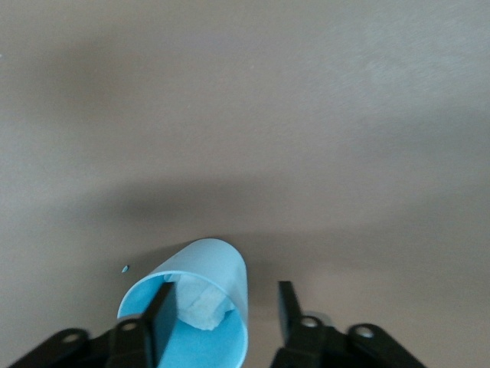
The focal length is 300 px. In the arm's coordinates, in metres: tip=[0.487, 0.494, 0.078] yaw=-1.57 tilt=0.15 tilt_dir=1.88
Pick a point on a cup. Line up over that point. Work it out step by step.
Cup: at (210, 260)
Going straight down, the gripper lands at: (228, 290)
Error right in the picture ≈ -0.016 m
Error up in the picture ≈ 0.009 m
Picture right, in the arm's axes = (cos(yaw), sin(yaw)) = (cos(-1.57), sin(-1.57)) = (0.001, -1.000)
Picture up, in the arm's axes = (-sin(yaw), cos(yaw)) = (1.000, 0.001)
Move = error right × picture right + error up × picture up = -0.016 × (0.001, -1.000) + 0.009 × (1.000, 0.001) = (0.009, 0.016) m
Target = tip + move = (0.487, 0.494) + (0.009, 0.016) = (0.496, 0.510) m
Distance to move = √(0.009² + 0.016²) = 0.018 m
Lined up before the move (within 0.02 m)? 0.018 < 0.02, so yes
